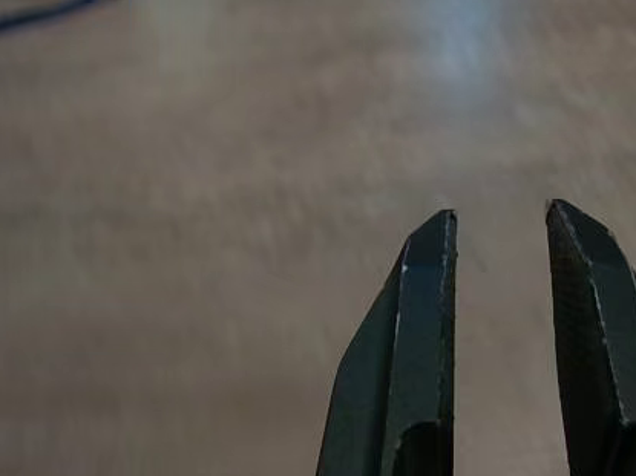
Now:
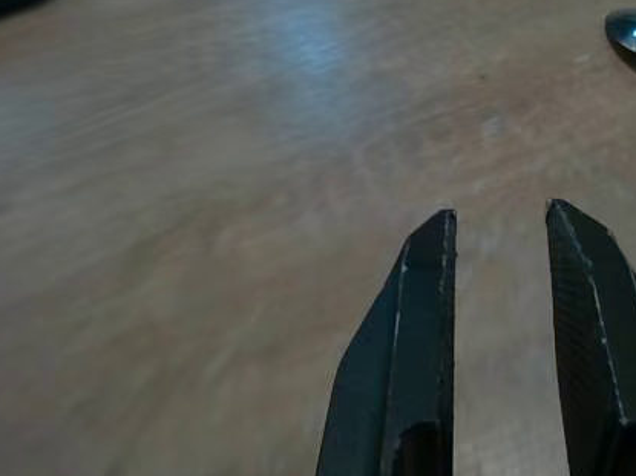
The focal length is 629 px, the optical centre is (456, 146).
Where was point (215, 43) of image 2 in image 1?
out of view
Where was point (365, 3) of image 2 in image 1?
out of view
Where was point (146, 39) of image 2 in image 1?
out of view
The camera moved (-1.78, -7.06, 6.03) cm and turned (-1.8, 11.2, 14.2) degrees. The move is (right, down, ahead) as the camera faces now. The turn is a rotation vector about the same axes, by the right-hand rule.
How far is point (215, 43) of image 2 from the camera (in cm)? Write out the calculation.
Same point in image 1: out of view, so can't triangulate
Depth by eye ≈ 34.0 cm
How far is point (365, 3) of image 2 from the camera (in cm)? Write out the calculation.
Same point in image 1: out of view, so can't triangulate
Depth by eye ≈ 35.5 cm
